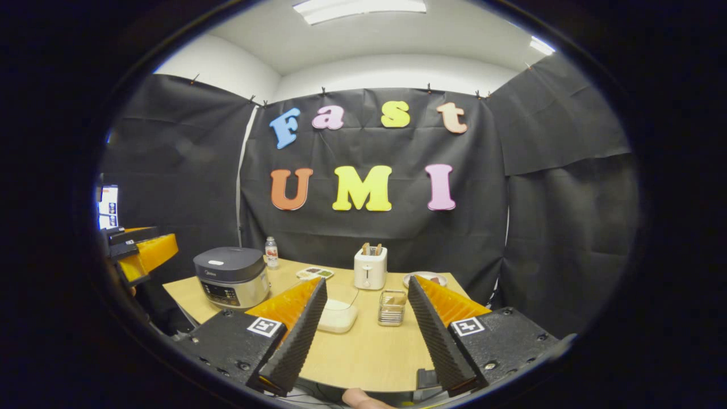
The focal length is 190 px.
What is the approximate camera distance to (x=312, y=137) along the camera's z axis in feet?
3.68

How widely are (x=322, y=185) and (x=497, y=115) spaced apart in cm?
137.2

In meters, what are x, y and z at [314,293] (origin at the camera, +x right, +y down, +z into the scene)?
(-0.036, 0.069, 0.114)

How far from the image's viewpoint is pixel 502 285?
0.80 meters

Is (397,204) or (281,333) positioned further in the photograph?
(397,204)

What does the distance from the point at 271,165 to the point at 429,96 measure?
1.31 m

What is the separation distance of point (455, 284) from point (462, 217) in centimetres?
44.4

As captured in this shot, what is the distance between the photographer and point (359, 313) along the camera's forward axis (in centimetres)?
50.3

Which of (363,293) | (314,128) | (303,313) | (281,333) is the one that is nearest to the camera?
(281,333)

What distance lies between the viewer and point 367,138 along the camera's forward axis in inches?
43.20

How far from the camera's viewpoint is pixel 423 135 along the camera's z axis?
1.04 meters

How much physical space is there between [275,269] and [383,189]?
79.6cm

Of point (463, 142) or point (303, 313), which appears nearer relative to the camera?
point (303, 313)

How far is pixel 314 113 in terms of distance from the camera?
114.3 centimetres

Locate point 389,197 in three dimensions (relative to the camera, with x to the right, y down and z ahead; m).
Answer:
(0.143, -0.069, 1.039)

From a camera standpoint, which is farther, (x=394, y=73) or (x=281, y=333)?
(x=394, y=73)

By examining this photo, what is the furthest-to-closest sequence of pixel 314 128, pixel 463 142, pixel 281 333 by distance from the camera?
pixel 314 128 → pixel 463 142 → pixel 281 333

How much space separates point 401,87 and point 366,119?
450 millimetres

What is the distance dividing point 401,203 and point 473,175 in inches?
19.60

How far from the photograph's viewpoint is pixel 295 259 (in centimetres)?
108.2

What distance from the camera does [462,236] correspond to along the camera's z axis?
94.0 cm

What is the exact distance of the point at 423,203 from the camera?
3.259 feet

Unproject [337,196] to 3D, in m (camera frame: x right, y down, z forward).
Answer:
(-0.166, -0.084, 1.087)
